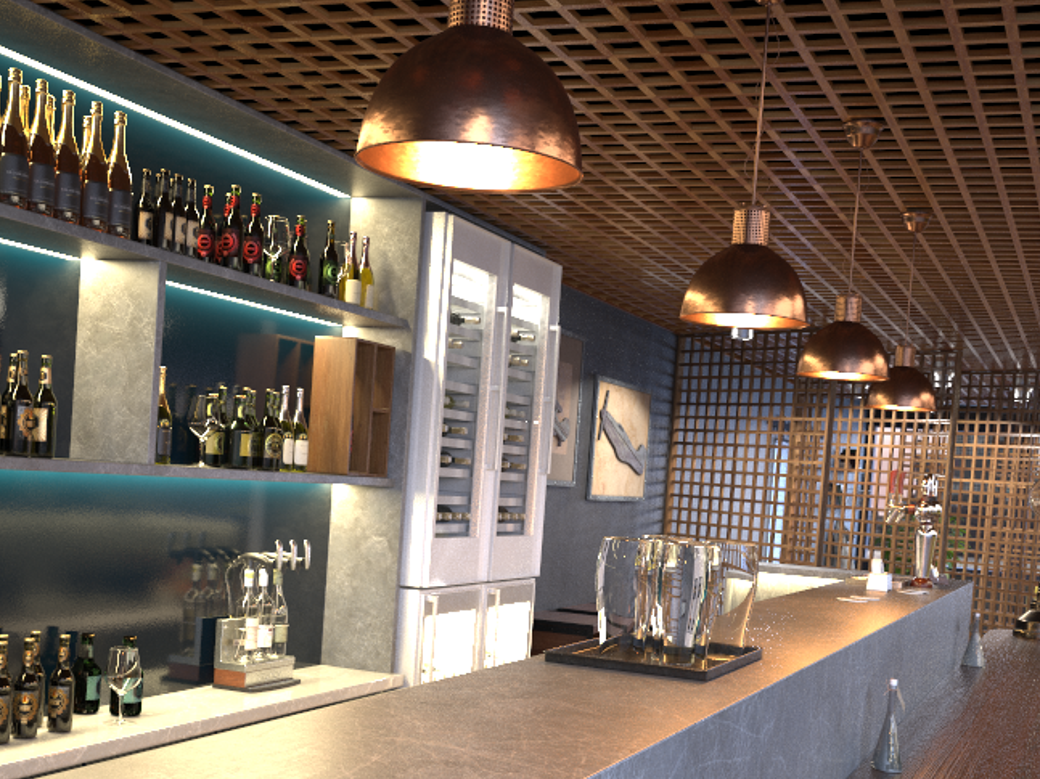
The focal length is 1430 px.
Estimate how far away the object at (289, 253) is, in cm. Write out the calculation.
Edges: (290, 231), (287, 281)
True size ~ 17.1 cm
Apparent size = sqrt((290 - 287)**2 + (281 - 231)**2) = 50 px
Distance = focal length * true size / apparent size = 1430 * 17.1 / 50 = 489.1 cm
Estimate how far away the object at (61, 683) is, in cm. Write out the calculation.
Edges: (65, 633), (58, 732)
True size ~ 26.1 cm
Apparent size = sqrt((65 - 58)**2 + (732 - 633)**2) = 99 px
Distance = focal length * true size / apparent size = 1430 * 26.1 / 99 = 377.0 cm
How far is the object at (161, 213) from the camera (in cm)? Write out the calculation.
Edges: (169, 170), (160, 247)
True size ~ 21.3 cm
Apparent size = sqrt((169 - 160)**2 + (247 - 170)**2) = 78 px
Distance = focal length * true size / apparent size = 1430 * 21.3 / 78 = 390.5 cm
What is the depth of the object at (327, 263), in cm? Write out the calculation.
Edges: (332, 220), (327, 296)
True size ~ 25.2 cm
Apparent size = sqrt((332 - 327)**2 + (296 - 220)**2) = 76 px
Distance = focal length * true size / apparent size = 1430 * 25.2 / 76 = 474.2 cm
